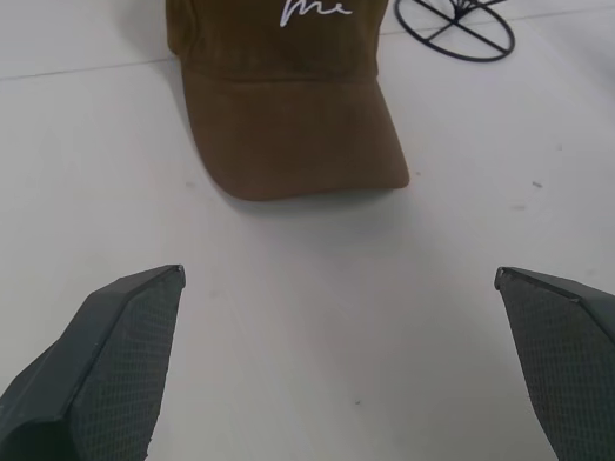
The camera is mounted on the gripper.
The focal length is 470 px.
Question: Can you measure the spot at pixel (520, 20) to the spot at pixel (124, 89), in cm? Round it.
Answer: 42 cm

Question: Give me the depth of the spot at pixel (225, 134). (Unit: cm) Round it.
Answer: 30 cm

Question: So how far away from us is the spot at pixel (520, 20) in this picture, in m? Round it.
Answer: 0.50 m

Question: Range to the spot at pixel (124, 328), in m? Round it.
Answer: 0.07 m

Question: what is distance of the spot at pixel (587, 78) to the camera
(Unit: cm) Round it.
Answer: 45 cm

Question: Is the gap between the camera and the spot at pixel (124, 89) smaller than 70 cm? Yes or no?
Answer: yes

